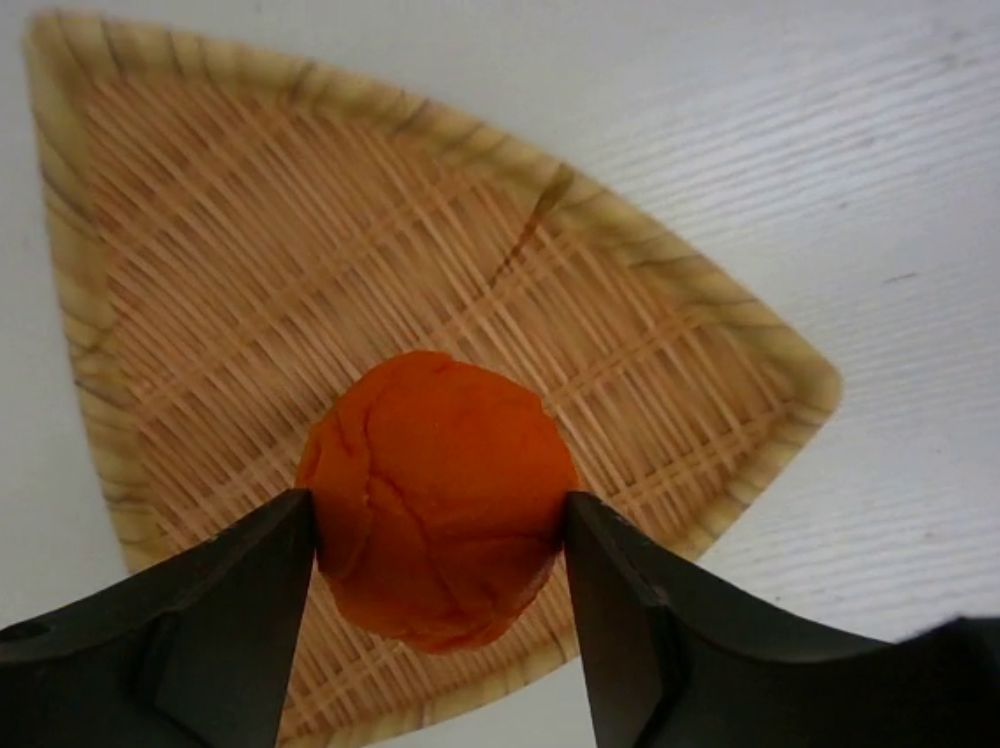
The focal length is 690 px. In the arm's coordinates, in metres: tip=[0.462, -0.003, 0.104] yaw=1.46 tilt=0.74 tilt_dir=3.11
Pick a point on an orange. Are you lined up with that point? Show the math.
Orange: at (438, 501)
Going straight down, the gripper lands at: (437, 507)
Gap right in the picture ~ 0.001 m
Gap up in the picture ~ 0.006 m
Picture right, in the arm's axes = (cos(yaw), sin(yaw)) = (cos(1.46), sin(1.46)) = (0.111, 0.994)
Picture up, in the arm's axes = (-sin(yaw), cos(yaw)) = (-0.994, 0.111)
Move = gap right * picture right + gap up * picture up = 0.001 * (0.111, 0.994) + 0.006 * (-0.994, 0.111) = (-0.006, 0.002) m
Target = tip + move = (0.462, -0.003) + (-0.006, 0.002) = (0.456, -0.001) m
Length of the move = sqrt((-0.006)**2 + 0.002**2) = 0.006 m
Lined up (within 0.02 m)? 0.006 < 0.02, so yes
